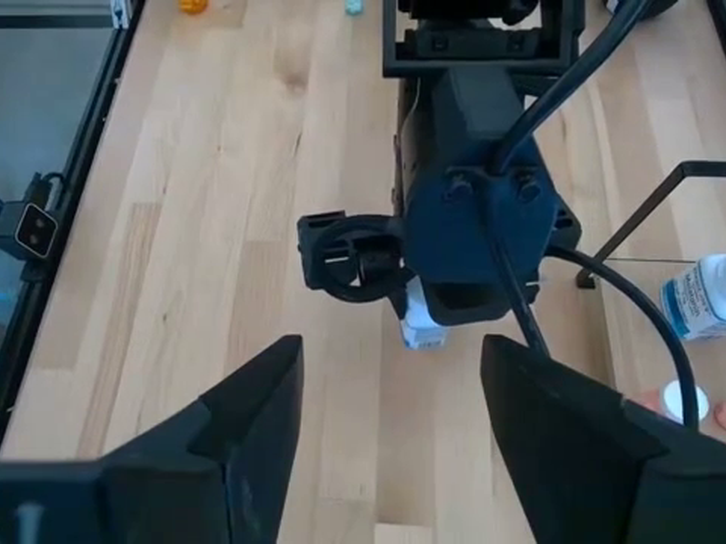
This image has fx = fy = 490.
fingertip distance (the bottle at (x=719, y=299)): 33.8 cm
